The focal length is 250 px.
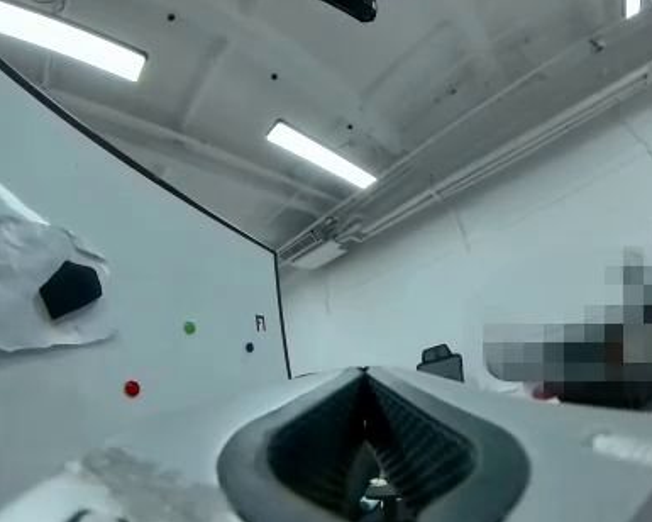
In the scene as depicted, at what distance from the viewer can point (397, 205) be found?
11.457 feet

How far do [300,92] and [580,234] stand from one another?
3.507 m

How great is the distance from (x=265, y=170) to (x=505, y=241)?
124.18 inches

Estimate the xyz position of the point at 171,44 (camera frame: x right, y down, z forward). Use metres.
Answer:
(-1.424, -1.845, 1.648)

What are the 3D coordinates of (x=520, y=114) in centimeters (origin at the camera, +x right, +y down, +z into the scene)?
(247.5, -186.3, 239.6)

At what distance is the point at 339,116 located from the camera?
268.8cm

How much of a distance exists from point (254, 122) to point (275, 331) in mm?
2521

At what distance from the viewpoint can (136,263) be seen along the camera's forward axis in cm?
51.3

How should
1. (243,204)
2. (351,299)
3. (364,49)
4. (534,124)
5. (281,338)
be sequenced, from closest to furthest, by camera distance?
1. (281,338)
2. (364,49)
3. (534,124)
4. (243,204)
5. (351,299)

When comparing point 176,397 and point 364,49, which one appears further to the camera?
point 364,49

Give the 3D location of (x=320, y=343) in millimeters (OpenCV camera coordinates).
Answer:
(-104, 1484, 4549)

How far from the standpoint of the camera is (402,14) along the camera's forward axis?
1663 millimetres

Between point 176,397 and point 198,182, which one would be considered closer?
point 176,397

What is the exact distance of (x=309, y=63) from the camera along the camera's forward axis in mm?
2054

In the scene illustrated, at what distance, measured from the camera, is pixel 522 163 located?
2.599m

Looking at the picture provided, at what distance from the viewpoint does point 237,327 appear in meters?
0.776

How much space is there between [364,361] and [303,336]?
58.13 inches

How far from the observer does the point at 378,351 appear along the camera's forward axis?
3.713 m

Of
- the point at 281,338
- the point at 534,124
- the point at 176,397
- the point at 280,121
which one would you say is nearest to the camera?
the point at 176,397

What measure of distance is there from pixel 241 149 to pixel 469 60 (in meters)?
2.926

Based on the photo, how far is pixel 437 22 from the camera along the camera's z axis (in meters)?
1.721

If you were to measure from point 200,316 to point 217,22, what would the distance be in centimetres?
239.0
